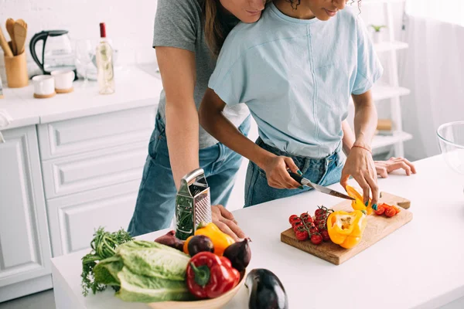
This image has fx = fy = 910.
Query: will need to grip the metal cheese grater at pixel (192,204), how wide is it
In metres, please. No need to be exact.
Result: 0.1 metres.
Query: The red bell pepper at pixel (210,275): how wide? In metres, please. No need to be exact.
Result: 0.1 metres.
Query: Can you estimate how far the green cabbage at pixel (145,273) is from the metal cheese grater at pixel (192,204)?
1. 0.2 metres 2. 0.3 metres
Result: 2
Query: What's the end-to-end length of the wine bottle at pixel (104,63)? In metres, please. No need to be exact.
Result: 0.3 metres.
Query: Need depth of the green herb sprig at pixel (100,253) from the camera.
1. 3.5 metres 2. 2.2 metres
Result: 2
